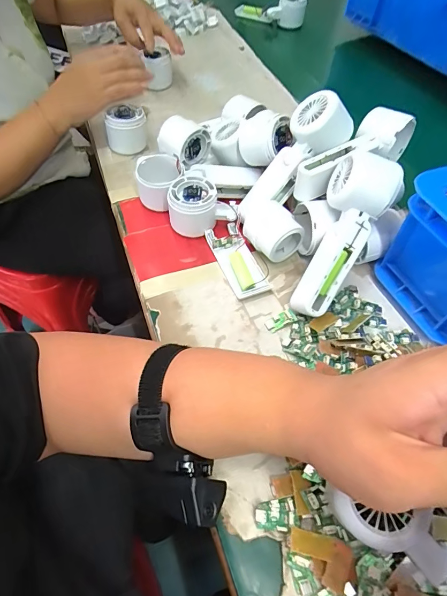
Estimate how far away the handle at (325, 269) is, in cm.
35.7
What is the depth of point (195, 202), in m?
0.42
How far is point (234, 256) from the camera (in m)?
0.41
